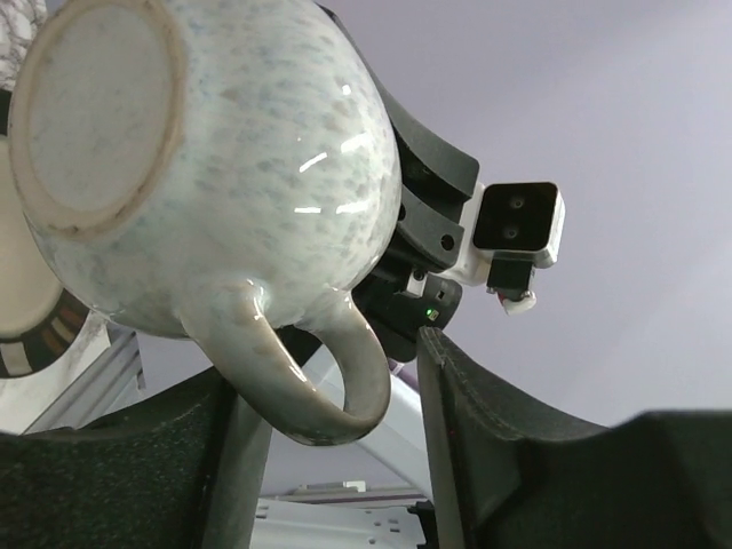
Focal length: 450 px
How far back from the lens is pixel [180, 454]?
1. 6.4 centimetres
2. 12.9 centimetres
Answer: 1. 6.4 centimetres
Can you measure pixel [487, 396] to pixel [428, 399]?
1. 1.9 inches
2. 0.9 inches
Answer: 2. 0.9 inches
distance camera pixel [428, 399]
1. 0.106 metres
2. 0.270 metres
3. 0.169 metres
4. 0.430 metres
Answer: 1. 0.106 metres
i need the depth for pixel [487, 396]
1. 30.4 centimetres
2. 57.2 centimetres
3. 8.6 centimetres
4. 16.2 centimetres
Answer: 3. 8.6 centimetres
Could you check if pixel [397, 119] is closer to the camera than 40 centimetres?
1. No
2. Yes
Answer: 2. Yes
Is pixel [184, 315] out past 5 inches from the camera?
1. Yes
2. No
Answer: 2. No
